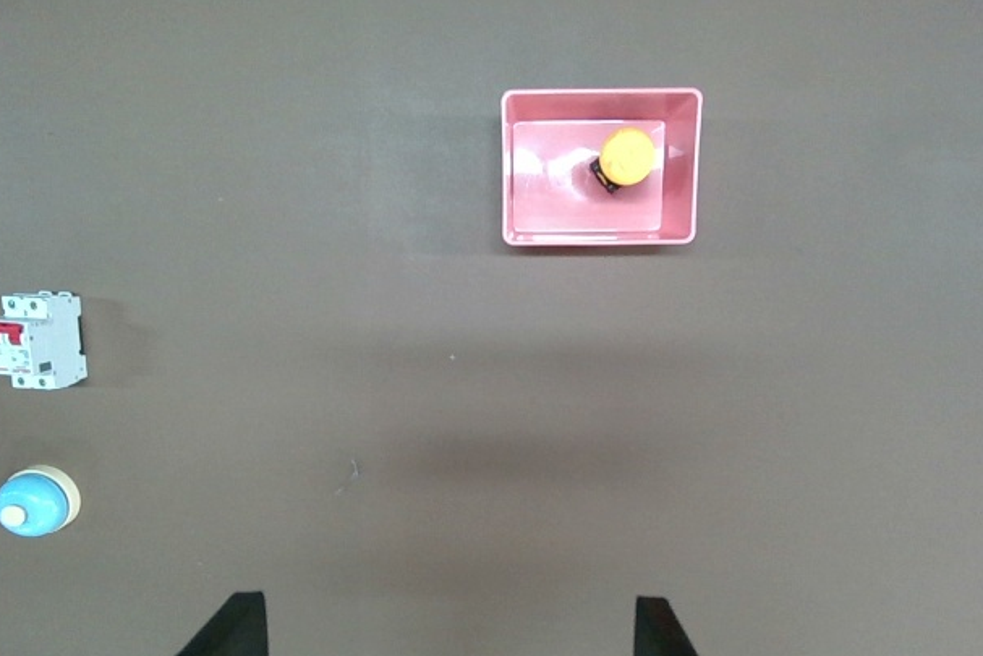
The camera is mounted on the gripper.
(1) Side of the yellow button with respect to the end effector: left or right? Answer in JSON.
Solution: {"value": "right"}
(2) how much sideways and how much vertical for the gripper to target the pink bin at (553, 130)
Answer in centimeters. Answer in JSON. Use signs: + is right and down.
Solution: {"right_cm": 6.0, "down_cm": -22.7}
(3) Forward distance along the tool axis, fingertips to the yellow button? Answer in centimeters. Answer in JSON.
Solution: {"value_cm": 30.2}
